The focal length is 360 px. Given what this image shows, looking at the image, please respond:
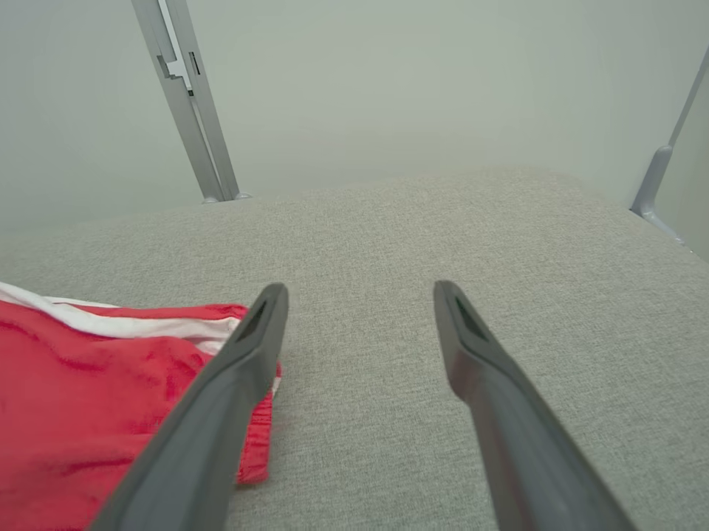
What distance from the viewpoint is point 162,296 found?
0.299m

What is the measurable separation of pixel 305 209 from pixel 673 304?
0.341 meters

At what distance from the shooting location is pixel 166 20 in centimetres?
55.8

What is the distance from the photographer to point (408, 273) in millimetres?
306

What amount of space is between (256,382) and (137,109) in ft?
2.362

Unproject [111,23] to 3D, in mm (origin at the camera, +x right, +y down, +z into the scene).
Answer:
(-383, -381, 547)

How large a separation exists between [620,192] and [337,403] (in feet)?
3.122

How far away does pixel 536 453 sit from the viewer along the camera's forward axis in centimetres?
6.1

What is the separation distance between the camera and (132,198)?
2.361ft

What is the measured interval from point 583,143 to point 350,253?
2.342 feet

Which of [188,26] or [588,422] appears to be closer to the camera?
[588,422]

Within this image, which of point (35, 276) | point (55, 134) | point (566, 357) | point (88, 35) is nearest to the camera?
point (566, 357)

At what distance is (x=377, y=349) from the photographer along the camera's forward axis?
249mm

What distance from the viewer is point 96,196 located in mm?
707

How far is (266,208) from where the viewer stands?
0.429 metres

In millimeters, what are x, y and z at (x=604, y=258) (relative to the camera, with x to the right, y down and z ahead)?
(217, -6, 318)

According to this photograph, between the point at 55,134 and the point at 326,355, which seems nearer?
the point at 326,355

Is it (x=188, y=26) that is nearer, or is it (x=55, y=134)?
(x=188, y=26)

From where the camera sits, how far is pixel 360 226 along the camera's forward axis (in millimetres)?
371

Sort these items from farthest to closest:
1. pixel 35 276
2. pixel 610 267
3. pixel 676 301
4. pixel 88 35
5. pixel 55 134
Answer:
pixel 55 134
pixel 88 35
pixel 35 276
pixel 610 267
pixel 676 301

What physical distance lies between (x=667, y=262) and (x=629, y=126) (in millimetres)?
633

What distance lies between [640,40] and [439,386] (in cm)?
82.5

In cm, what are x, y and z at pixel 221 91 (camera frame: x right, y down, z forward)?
(-23.2, -30.6, 62.9)
